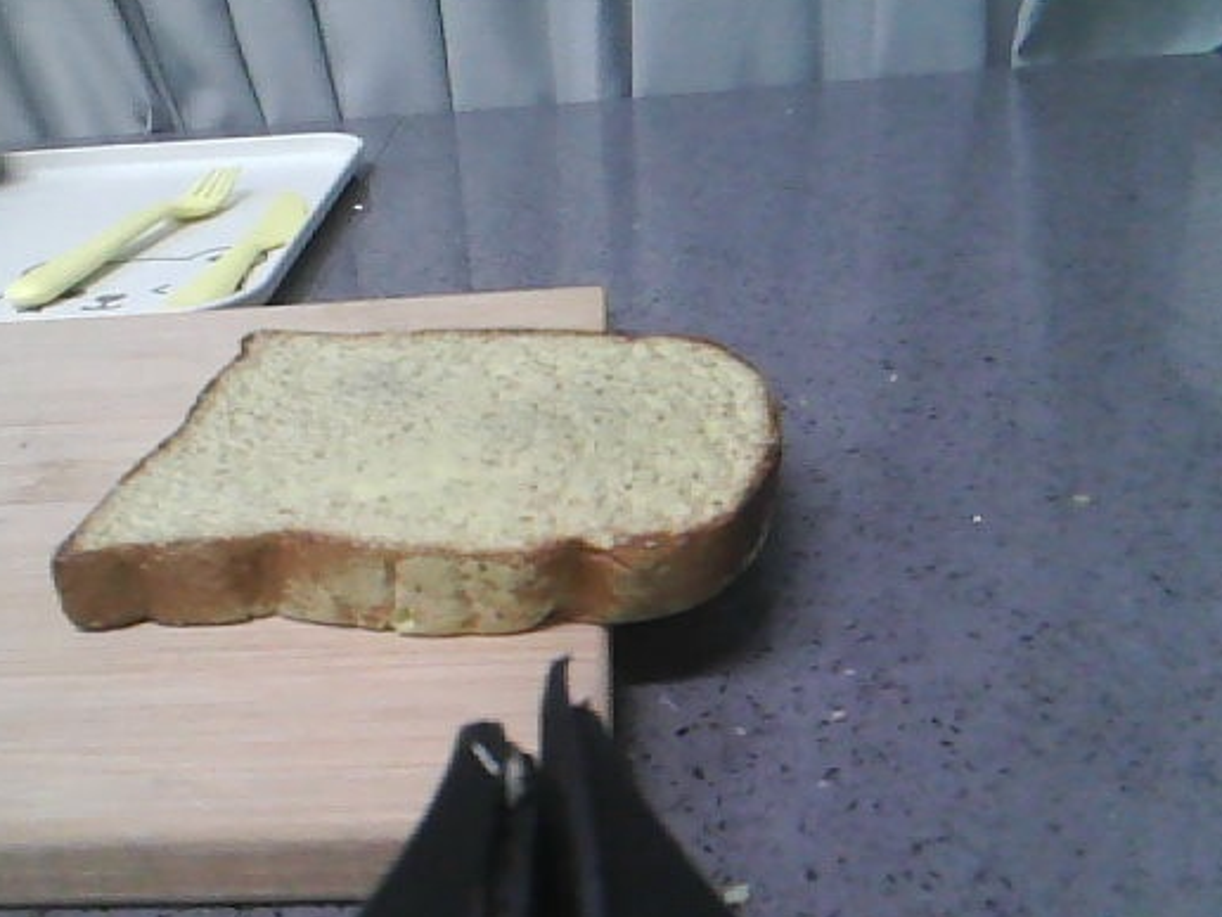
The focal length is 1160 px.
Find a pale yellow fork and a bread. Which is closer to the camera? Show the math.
Pale yellow fork: pixel (211, 193), depth ≈ 56.5 cm
Bread: pixel (474, 479), depth ≈ 24.8 cm
Compare the depths: 24.8 < 56.5
Closer to the camera: bread
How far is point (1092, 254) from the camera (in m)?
0.421
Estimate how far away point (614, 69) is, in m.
0.727
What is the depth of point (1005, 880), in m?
0.187
